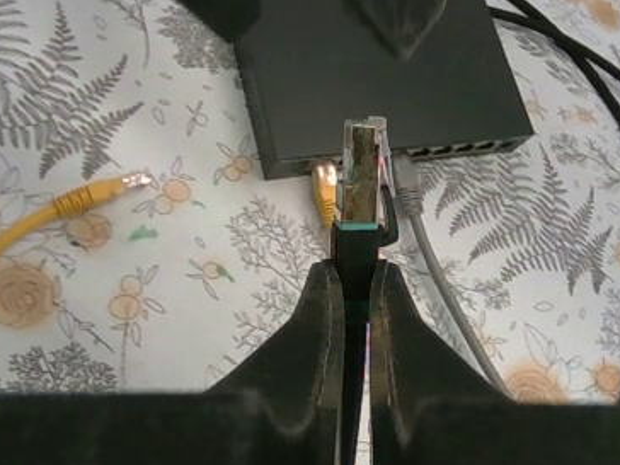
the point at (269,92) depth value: 33.4 cm
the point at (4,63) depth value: 32.6 cm
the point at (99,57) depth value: 34.2 cm
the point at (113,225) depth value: 31.6 cm
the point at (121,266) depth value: 31.1 cm
